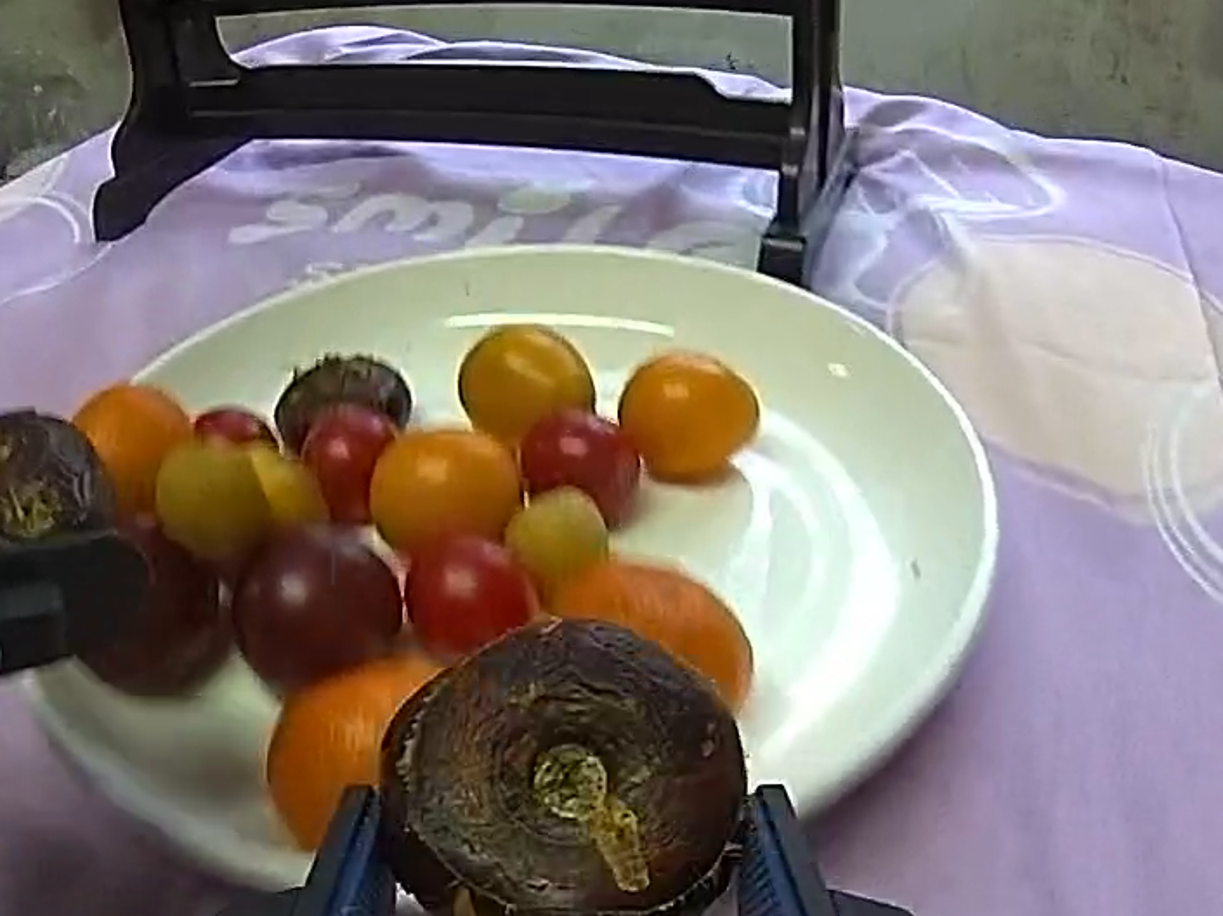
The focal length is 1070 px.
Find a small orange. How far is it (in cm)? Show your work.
Position in the image: (663, 604)
Edges: (575, 573), (751, 663)
Span in the image = √((751 - 575)² + (663 - 573)²) = 198 px
Actual span ≈ 4.1 cm
Distance = focal length · actual span / span in the image = 1070 · 4.1 / 198 = 22.2 cm
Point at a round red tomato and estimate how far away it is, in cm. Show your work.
Position in the image: (566, 448)
Edges: (524, 436), (637, 485)
Span in the image = √((637 - 524)² + (485 - 436)²) = 123 px
Actual span ≈ 3.2 cm
Distance = focal length · actual span / span in the image = 1070 · 3.2 / 123 = 27.8 cm
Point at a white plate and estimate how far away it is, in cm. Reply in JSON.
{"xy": [845, 542], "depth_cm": 27.6}
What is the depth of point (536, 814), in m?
0.109
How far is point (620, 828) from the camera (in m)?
0.109
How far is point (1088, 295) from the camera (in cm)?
36.6
